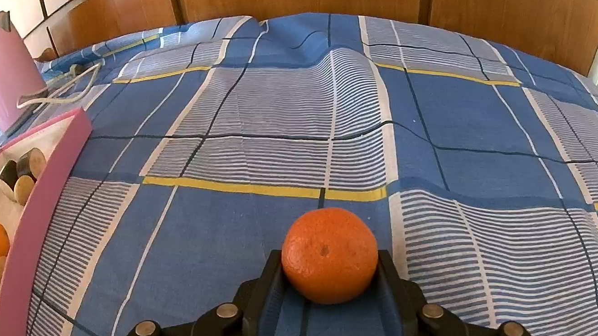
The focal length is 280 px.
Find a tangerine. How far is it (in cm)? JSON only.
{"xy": [328, 248], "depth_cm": 9.8}
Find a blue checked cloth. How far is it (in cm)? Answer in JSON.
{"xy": [507, 191], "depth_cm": 15.1}
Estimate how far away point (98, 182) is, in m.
0.163
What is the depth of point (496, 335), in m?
0.065
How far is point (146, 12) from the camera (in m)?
0.331
